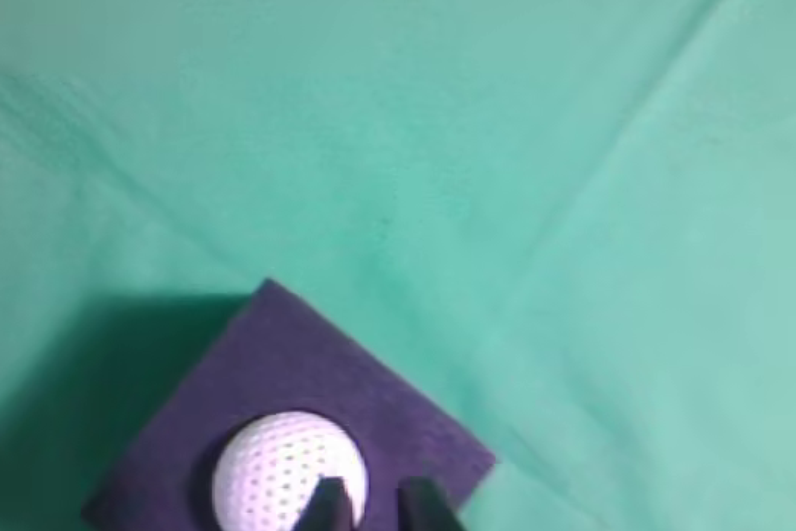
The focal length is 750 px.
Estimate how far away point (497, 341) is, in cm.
29.0
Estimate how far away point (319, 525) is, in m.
0.10
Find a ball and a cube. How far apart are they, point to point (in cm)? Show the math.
Ball: pixel (273, 473), depth ≈ 18.8 cm
Cube: pixel (398, 411), depth ≈ 20.4 cm
Difference in the image plane ≈ 3.5 cm
Depth difference = 20.4 - 18.8 = 1.6 cm
Distance = √(difference in the image plane² + depth difference²) = √(3.5² + 1.6²) = 3.8 cm
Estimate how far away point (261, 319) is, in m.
0.20
